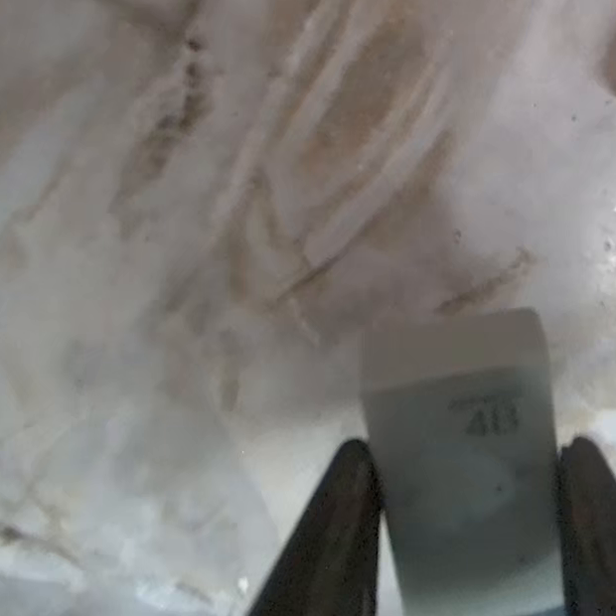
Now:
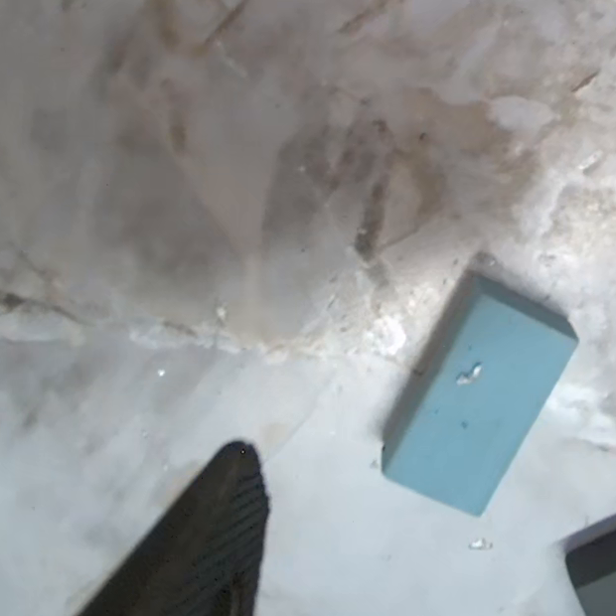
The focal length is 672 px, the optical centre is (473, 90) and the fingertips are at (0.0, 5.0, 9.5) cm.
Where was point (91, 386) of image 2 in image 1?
out of view
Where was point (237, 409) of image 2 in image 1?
out of view
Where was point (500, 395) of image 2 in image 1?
out of view
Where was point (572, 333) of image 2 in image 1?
out of view
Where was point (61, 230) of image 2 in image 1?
[78, 469]
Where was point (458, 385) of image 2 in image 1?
out of view
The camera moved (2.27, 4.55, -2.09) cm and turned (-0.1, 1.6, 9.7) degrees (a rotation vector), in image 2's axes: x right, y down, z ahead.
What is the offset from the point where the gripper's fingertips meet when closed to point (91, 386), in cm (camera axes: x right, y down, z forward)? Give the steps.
Same point in image 1: out of view, so can't triangulate
Depth: about 14.1 cm
Right of the camera: about -8.0 cm
Down from the camera: about 5.8 cm
Offset = (right, down, depth) - fingertips = (-8.0, 5.8, 14.1) - (0.0, 5.0, 9.5) = (-8.0, 0.8, 4.6) cm
Would closing now pinch that exact spot? no
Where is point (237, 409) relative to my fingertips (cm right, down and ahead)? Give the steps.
Same point in image 1: out of view, so can't triangulate
Depth: about 14.6 cm
Right of the camera: about -5.1 cm
Down from the camera: about 6.5 cm
Offset = (right, down, depth) - fingertips = (-5.1, 6.5, 14.6) - (0.0, 5.0, 9.5) = (-5.1, 1.5, 5.1) cm
Would closing now pinch that exact spot? no
